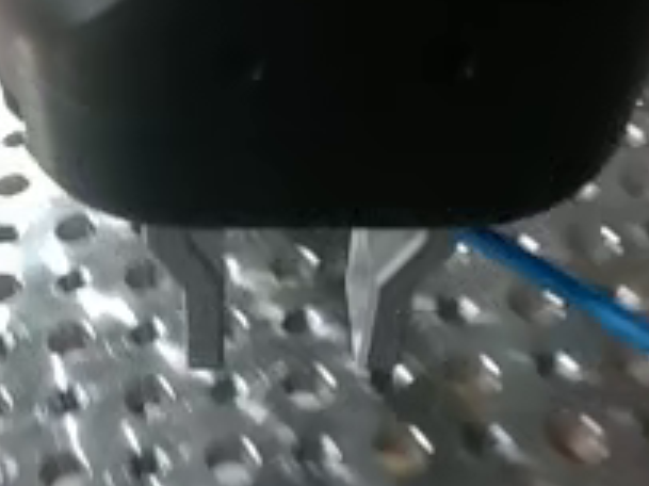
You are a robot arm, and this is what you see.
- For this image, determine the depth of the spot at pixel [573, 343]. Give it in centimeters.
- About 18cm.
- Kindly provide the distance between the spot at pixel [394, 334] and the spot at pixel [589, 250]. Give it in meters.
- About 0.05m.
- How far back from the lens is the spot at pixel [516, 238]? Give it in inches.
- About 8in.
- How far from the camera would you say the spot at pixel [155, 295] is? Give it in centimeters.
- About 18cm.
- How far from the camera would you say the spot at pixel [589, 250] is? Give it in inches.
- About 8in.
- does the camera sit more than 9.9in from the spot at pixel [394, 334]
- No.
